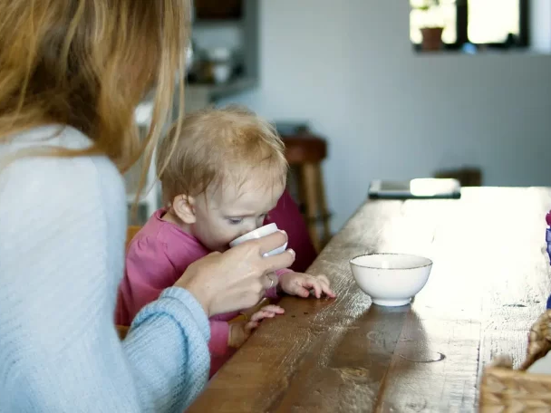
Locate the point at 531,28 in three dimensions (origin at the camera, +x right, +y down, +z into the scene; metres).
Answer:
(1.57, -1.09, 5.39)

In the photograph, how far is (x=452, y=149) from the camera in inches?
207

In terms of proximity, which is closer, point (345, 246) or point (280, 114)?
point (345, 246)

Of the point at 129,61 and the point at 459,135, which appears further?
the point at 459,135

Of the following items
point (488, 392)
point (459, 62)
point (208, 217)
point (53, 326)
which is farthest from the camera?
point (459, 62)

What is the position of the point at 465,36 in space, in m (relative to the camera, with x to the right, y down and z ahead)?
(1.17, -1.05, 5.41)

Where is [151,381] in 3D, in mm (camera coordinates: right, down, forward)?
(-155, 220, 1093)

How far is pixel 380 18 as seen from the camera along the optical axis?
5.22 meters

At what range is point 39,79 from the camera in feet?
3.33

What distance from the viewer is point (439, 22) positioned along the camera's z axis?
5.41 metres

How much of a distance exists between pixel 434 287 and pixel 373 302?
0.49 feet

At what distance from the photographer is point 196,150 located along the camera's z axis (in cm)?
158

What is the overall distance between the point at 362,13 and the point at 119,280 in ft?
14.6

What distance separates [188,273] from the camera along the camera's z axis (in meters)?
1.29

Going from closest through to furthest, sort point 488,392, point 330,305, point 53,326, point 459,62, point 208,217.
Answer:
point 488,392, point 53,326, point 330,305, point 208,217, point 459,62

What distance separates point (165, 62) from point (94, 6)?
0.37ft

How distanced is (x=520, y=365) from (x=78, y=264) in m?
0.51

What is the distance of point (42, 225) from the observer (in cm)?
92

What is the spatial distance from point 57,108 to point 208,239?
664 mm

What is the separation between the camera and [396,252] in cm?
173

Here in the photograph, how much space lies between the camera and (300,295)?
141 cm

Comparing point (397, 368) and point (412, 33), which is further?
point (412, 33)

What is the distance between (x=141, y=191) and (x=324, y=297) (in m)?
0.39
